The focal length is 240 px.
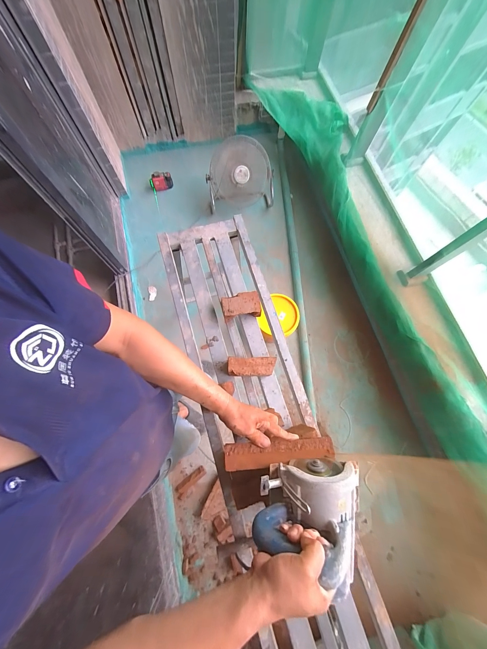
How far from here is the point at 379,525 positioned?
50.34 inches

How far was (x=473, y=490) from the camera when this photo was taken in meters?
1.111

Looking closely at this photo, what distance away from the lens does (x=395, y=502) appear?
50.25 inches

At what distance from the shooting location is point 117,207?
5.061 feet

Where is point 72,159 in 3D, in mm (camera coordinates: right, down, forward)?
(-754, -724, 1050)

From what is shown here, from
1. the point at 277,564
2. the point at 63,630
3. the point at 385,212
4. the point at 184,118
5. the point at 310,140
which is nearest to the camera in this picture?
the point at 277,564

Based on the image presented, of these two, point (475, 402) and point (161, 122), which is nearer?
point (475, 402)

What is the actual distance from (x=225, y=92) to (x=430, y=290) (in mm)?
1685

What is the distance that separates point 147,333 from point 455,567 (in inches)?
68.04

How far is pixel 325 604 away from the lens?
29.3 cm

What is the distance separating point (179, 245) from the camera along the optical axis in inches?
29.33

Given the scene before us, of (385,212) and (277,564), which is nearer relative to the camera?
(277,564)

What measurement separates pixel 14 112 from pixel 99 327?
90.1 centimetres

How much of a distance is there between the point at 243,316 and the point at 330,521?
19.22 inches

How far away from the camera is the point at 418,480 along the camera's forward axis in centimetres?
124.8

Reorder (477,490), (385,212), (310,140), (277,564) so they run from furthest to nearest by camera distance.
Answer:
(310,140), (385,212), (477,490), (277,564)

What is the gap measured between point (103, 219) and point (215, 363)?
44.80 inches

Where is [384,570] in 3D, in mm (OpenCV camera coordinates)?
(712, 1236, 1201)

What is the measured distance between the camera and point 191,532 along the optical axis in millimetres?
1201

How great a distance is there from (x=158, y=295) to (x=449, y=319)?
1568mm

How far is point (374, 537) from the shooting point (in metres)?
1.266

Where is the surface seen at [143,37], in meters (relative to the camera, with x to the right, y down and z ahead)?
(-0.472, -1.357, 1.126)

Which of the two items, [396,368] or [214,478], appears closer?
[214,478]
